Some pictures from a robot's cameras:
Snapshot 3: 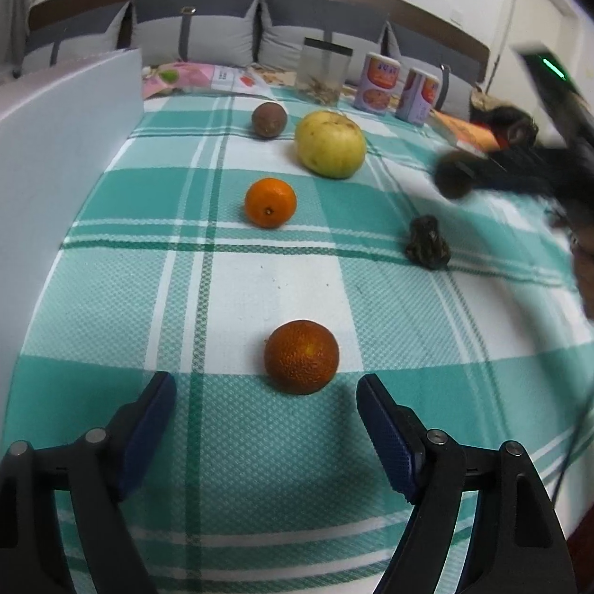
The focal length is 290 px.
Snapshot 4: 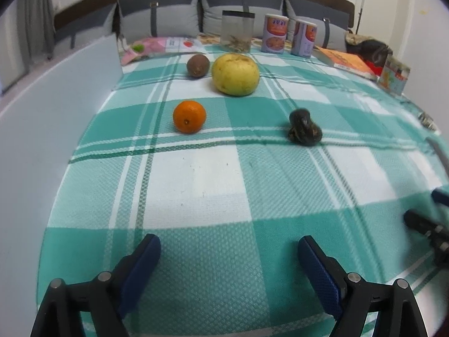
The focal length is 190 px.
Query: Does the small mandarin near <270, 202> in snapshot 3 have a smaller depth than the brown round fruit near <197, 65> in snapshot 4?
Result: Yes.
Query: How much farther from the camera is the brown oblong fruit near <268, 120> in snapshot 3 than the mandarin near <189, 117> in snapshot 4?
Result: 9.3 centimetres.
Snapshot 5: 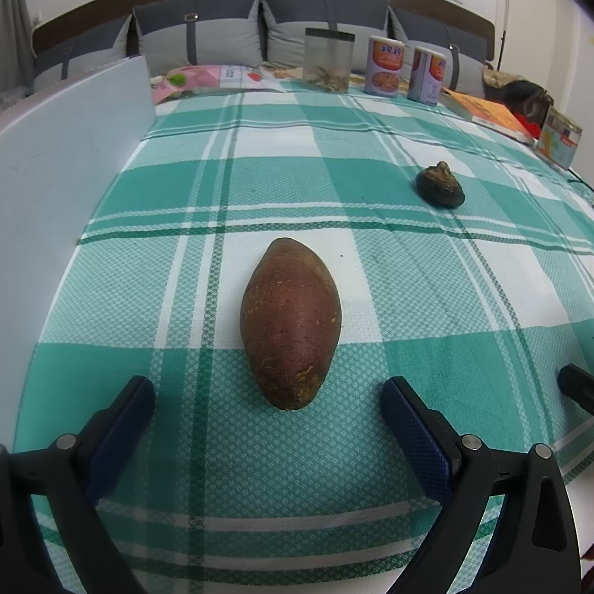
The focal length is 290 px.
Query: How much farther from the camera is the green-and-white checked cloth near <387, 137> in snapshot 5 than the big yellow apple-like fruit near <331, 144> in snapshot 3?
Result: 5.4 centimetres.
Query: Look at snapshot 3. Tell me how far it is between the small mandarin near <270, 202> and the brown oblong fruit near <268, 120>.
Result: 15.3 centimetres.
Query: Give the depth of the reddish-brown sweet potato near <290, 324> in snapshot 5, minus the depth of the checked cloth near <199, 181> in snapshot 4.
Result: -5.1 centimetres.
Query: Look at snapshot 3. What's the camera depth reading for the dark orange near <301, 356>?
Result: 11.0 centimetres.
